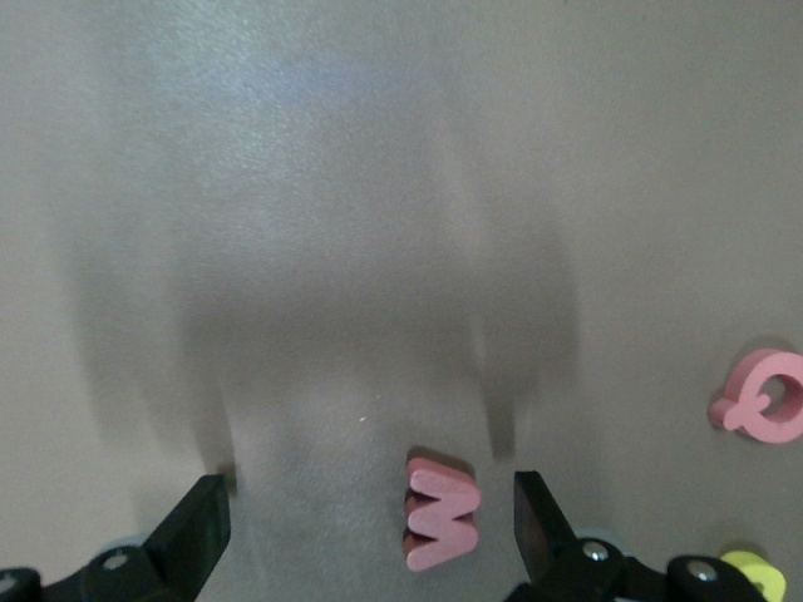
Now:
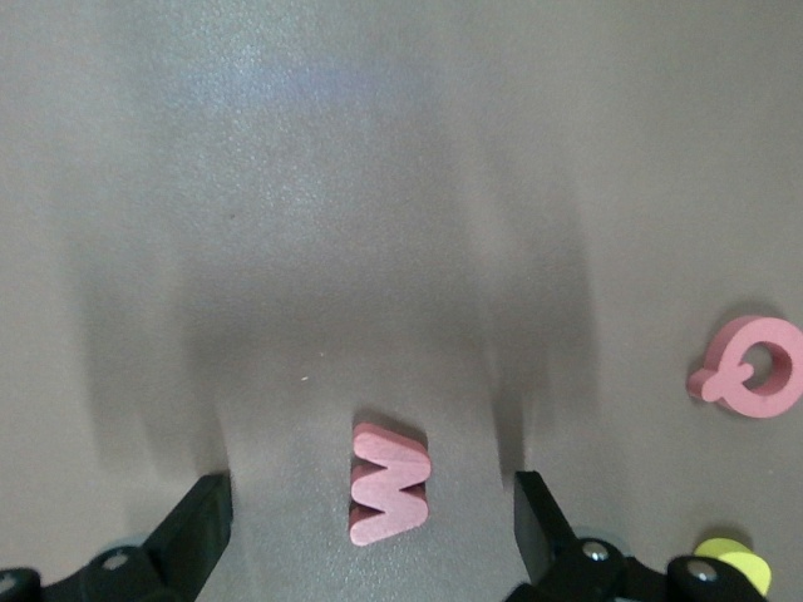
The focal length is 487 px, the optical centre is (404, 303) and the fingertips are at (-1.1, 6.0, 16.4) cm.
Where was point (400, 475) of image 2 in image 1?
[453, 506]
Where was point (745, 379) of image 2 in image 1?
[763, 408]
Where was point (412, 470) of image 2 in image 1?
[463, 501]
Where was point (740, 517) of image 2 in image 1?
[757, 532]
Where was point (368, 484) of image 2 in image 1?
[423, 515]
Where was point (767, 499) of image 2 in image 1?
[781, 515]
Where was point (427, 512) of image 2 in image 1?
[477, 538]
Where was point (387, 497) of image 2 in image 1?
[440, 526]
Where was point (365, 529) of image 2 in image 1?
[421, 556]
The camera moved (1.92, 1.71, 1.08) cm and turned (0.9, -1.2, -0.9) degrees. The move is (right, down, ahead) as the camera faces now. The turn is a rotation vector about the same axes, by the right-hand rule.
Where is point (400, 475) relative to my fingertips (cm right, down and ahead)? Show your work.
In image 1: (453, 506)
Lens distortion: small
With the camera's turn undone = (453, 506) rotated by (-0.9, 1.2, 0.9) degrees = (460, 516)
Parallax in x = 460 − 400 = 60 px
Pixels from centre = 460 − 404 = 56 px
Depth = (focal length × move right − pixels from centre × move ahead) ÷ parallax = (487 × 1.92 − 56 × 1.08) ÷ 60 = (935.04 − 60.48) ÷ 60 = 874.56 ÷ 60 = 14.6 cm
Right of the camera = (x − centre x) × depth ÷ focal length = (400 − 404) × 14.6 ÷ 487 = -0.1 cm
Down from the camera = (y − centre y) × depth ÷ focal length = (475 − 303) × 14.6 ÷ 487 = 5.2 cm
From the fingertips = (right, down, depth) − fingertips = (-0.1, 5.2, 14.6) − (-1.1, 6.0, 16.4) = (1.0, -0.8, -1.8) cm
Between the fingers? yes
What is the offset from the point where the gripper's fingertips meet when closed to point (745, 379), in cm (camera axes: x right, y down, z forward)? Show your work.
In image 1: (763, 408)
Lens distortion: small
With the camera's turn undone = (763, 408) rotated by (-0.9, 1.2, 0.9) degrees = (779, 424)
Parallax in y = 424 − 379 = 45 px
Pixels from centre = 424 − 303 = 121 px
Depth = (focal length × move down − pixels from centre × move ahead) ÷ parallax = (487 × 1.71 − 121 × 1.08) ÷ 45 = (832.77 − 130.68) ÷ 45 = 702.09 ÷ 45 = 15.6 cm
Right of the camera ≈ 11.1 cm
Down from the camera ≈ 2.5 cm
From the fingertips = (right, down, depth) − fingertips = (11.1, 2.5, 15.6) − (-1.1, 6.0, 16.4) = (12.2, -3.5, -0.8) cm
Between the fingers? no
